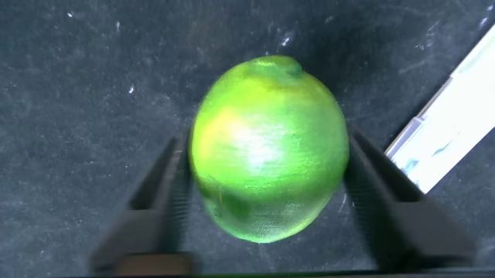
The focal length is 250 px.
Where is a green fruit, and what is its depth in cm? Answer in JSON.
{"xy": [268, 154], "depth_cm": 7.7}
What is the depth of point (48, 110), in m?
0.122
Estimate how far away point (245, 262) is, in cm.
18.6
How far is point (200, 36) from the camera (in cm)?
11.4
